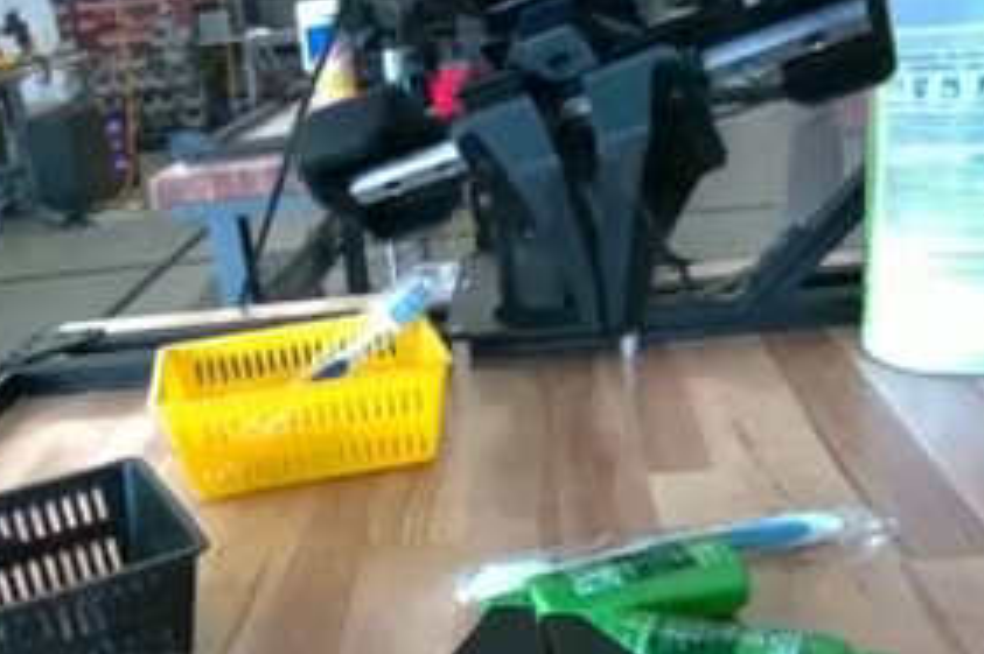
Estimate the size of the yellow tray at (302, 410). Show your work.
Actual span ≈ 14.5 cm
Opposite edges: (162, 427), (448, 378)
Apparent span = √((448 - 162)² + (427 - 378)²) = 290 px
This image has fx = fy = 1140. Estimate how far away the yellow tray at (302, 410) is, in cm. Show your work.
Distance = focal length × actual span / apparent span = 1140 × 14.5 / 290 = 57.0 cm
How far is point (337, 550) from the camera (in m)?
0.52
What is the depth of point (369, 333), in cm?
64.3
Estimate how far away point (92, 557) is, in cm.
50.7
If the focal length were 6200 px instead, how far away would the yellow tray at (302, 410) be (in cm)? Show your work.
Distance = focal length × actual span / apparent span = 6200 × 14.5 / 290 = 310.0 cm
